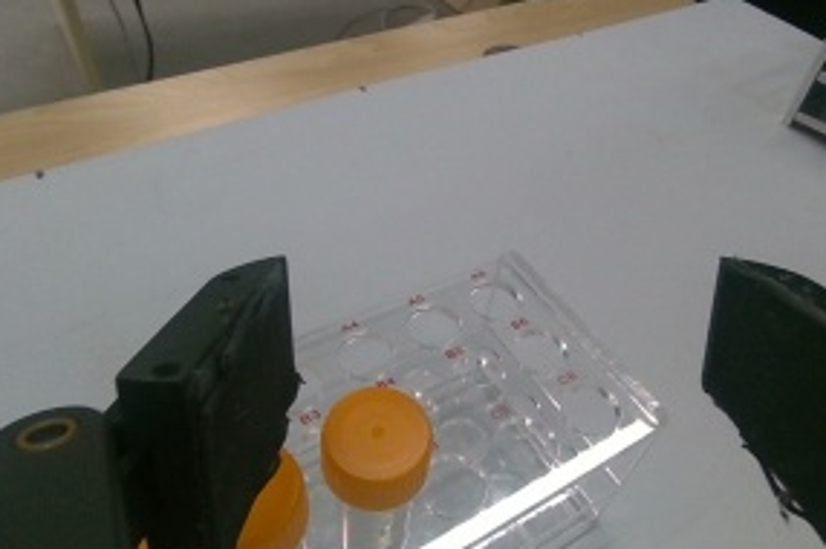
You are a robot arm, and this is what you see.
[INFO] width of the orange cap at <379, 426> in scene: 2.0 centimetres.
